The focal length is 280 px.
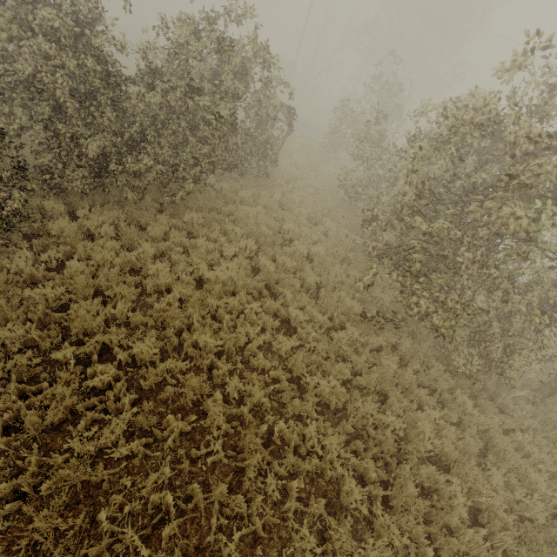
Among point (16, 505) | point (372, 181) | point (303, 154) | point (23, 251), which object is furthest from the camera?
point (303, 154)

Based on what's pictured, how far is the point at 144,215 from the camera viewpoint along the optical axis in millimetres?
8336

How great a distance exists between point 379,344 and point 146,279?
5.98m

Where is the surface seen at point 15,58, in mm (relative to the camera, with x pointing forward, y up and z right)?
(6387, 5040, -6037)

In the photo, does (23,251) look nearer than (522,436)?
Yes

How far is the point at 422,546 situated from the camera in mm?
4430

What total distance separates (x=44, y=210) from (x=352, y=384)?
910 cm

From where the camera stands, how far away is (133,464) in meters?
4.20

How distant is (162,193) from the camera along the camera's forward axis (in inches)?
353

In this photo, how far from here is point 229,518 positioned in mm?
4070

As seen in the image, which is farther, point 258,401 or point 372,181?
point 372,181

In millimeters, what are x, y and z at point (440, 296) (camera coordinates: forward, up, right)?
(5539, -355, 3228)

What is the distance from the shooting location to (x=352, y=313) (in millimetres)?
7707

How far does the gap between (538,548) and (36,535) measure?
24.2 feet

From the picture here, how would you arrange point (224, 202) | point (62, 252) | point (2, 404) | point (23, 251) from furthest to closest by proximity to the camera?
1. point (224, 202)
2. point (62, 252)
3. point (23, 251)
4. point (2, 404)

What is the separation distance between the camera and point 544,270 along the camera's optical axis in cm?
583

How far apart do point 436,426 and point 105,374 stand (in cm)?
658

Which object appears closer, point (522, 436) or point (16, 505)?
point (16, 505)

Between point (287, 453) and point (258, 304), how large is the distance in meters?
3.17

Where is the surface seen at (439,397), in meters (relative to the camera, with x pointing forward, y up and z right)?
(6.80, -2.90, 3.92)

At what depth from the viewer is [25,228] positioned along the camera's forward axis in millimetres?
6066

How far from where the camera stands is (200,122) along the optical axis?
7.24 meters
